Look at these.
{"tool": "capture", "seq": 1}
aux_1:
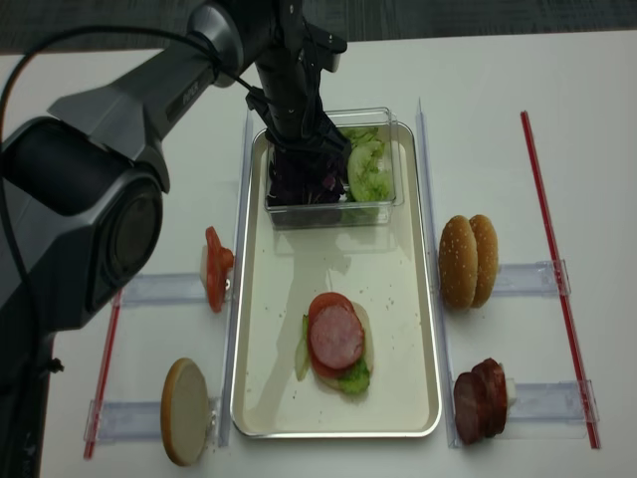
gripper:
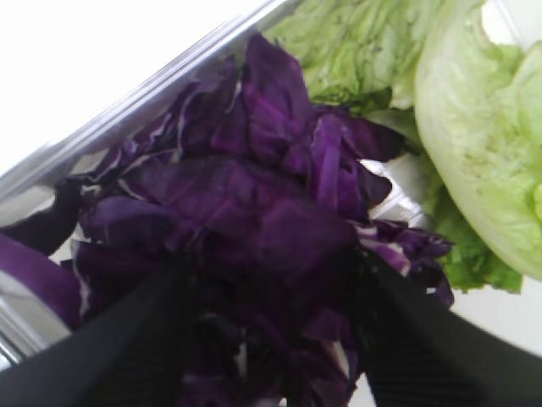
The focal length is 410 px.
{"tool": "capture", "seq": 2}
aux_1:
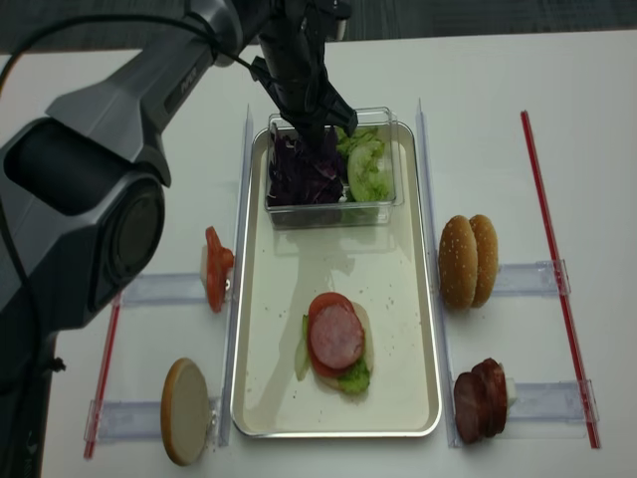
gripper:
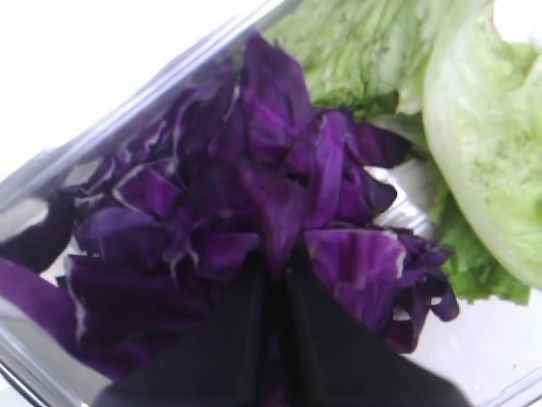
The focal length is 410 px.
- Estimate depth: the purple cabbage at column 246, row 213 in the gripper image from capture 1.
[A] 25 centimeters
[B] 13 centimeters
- B
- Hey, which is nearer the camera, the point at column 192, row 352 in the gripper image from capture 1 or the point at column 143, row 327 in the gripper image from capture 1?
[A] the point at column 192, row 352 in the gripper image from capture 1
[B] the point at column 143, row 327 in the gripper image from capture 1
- B
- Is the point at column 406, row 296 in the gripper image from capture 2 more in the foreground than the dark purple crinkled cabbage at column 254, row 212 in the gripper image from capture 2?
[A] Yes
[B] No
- B
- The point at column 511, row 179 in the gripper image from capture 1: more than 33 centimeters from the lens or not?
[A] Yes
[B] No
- B
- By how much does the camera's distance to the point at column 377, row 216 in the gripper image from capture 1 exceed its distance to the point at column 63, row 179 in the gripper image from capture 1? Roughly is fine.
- 3 centimeters
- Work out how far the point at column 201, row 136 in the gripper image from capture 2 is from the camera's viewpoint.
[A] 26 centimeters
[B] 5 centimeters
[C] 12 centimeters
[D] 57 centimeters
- C
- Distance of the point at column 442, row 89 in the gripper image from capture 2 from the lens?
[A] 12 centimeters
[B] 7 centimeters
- A
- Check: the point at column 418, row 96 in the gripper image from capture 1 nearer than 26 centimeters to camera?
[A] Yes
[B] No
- A
